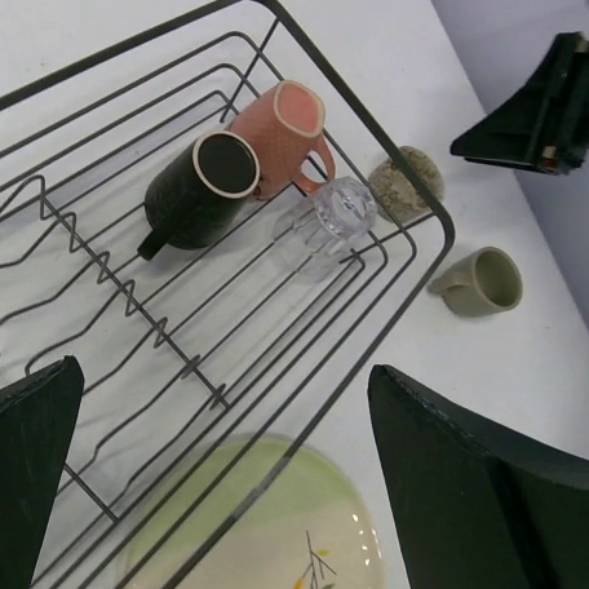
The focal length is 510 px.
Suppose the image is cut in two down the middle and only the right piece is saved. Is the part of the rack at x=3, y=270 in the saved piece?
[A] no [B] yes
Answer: [A] no
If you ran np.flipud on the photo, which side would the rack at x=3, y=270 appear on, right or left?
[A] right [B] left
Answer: [B] left
